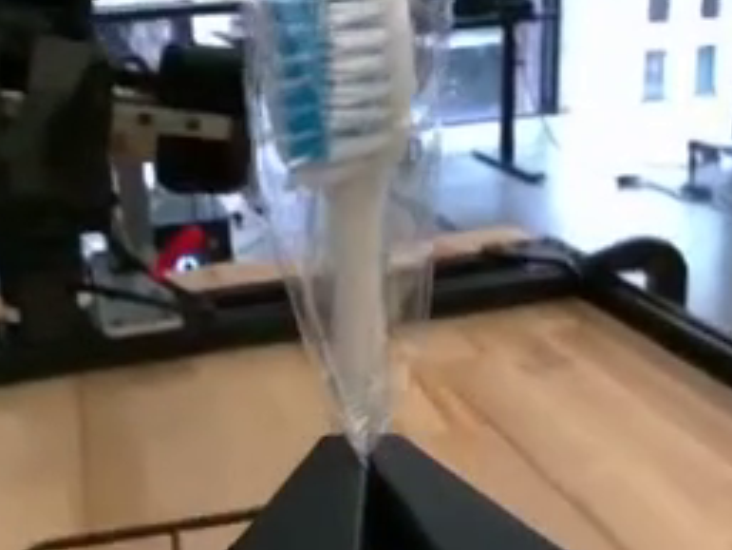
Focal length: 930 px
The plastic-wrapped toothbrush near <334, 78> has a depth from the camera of 0.10 metres.
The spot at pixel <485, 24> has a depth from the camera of 4.34 metres.
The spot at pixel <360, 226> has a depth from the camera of 0.11 metres.
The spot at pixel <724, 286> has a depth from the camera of 2.88 metres.
